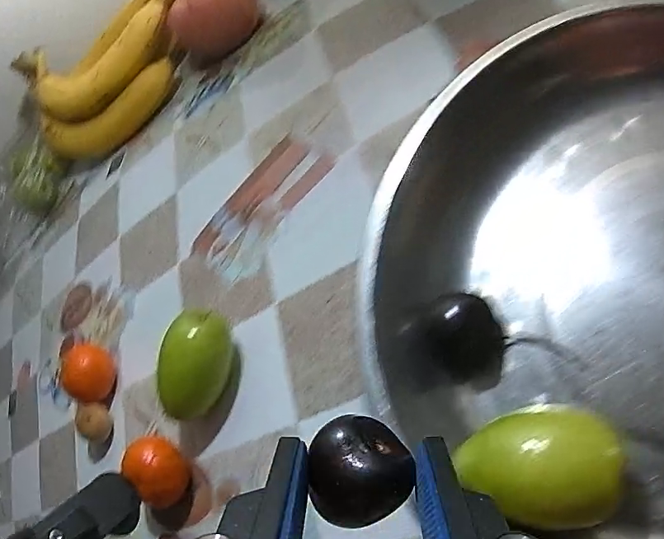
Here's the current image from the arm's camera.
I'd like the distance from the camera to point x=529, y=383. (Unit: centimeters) Looks like 16.8 centimeters.
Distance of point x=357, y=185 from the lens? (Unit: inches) The camera is 9.7 inches from point x=357, y=185.
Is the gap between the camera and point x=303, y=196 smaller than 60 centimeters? yes
